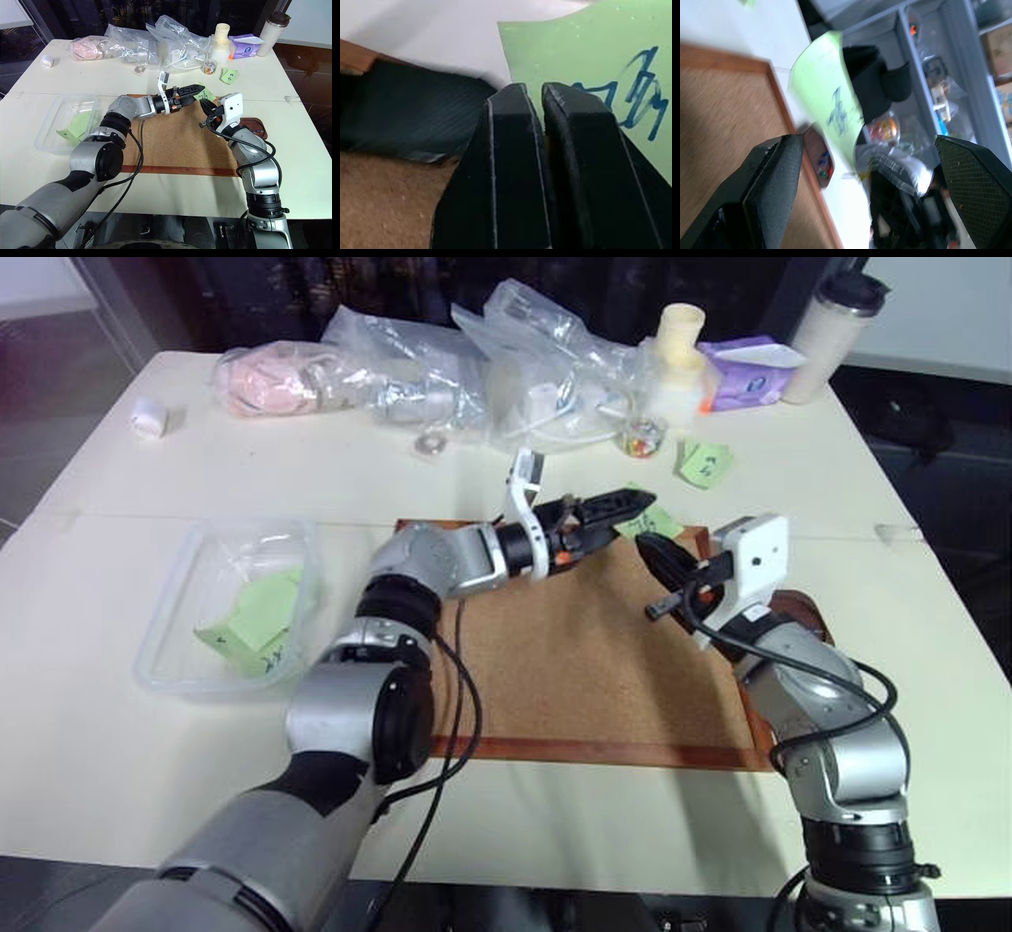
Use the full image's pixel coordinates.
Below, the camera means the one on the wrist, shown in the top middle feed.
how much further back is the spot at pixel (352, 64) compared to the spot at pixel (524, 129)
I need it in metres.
approx. 0.209 meters
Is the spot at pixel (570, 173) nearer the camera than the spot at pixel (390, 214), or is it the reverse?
the spot at pixel (570, 173)
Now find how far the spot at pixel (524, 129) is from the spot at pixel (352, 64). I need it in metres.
approx. 0.231 meters
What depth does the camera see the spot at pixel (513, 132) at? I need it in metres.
approx. 0.076 meters
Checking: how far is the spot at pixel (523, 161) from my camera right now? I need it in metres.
approx. 0.071 meters
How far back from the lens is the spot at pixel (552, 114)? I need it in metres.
approx. 0.083 meters
